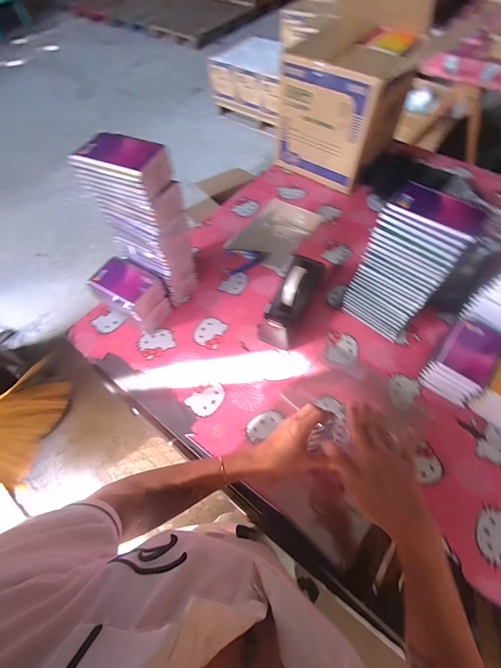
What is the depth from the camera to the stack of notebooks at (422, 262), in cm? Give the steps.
Opposite edges: (451, 196), (366, 326)
True size parallel to the image plane: about 30.8 cm
Size in the image = sqrt((451 - 366)^2 + (326 - 196)^2) = 155 px
Focal length: about 300 px
Depth = focal length * true size / size in the image = 300 * 30.8 / 155 = 59.6 cm
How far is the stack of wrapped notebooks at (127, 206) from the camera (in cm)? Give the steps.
Opposite edges: (98, 133), (191, 293)
True size parallel to the image plane: about 39.1 cm
Size in the image = sqrt((191 - 98)^2 + (293 - 133)^2) = 185 px
Depth = focal length * true size / size in the image = 300 * 39.1 / 185 = 63.4 cm
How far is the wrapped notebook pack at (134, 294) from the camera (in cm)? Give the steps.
Opposite edges: (98, 269), (167, 317)
True size parallel to the image plane: about 18.9 cm
Size in the image = sqrt((167 - 98)^2 + (317 - 269)^2) = 84 px
Depth = focal length * true size / size in the image = 300 * 18.9 / 84 = 67.5 cm
